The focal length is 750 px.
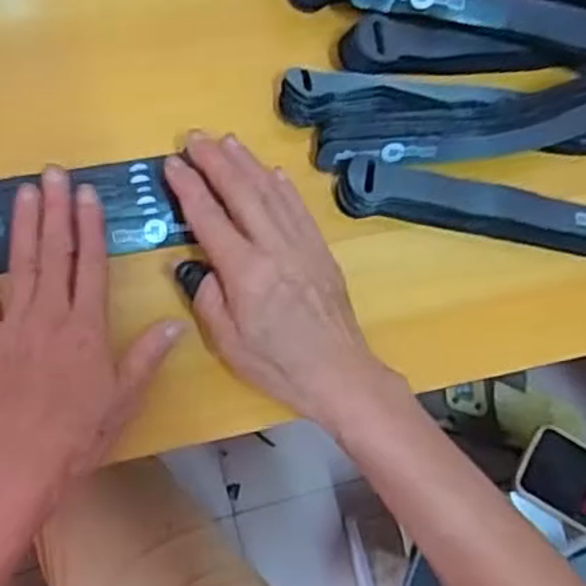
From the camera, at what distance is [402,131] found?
18.01 inches

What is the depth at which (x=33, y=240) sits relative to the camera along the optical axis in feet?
1.254

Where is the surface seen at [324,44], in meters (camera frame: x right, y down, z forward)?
(0.014, -0.146, 0.482)

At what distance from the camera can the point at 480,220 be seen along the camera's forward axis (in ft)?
1.519

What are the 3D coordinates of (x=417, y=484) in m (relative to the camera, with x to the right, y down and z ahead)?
(0.057, 0.092, 0.361)

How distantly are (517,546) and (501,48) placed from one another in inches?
11.23

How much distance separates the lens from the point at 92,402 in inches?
13.78

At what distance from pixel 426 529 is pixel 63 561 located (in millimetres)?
280

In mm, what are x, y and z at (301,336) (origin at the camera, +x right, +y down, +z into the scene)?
(2, 23, 373)

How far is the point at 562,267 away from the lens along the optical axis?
497 millimetres

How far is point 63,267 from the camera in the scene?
0.381 m

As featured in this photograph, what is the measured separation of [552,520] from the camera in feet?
2.548

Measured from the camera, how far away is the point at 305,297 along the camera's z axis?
0.381 metres

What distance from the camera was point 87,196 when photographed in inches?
15.76

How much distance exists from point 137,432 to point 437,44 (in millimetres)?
283

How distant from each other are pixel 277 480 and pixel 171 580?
406 mm
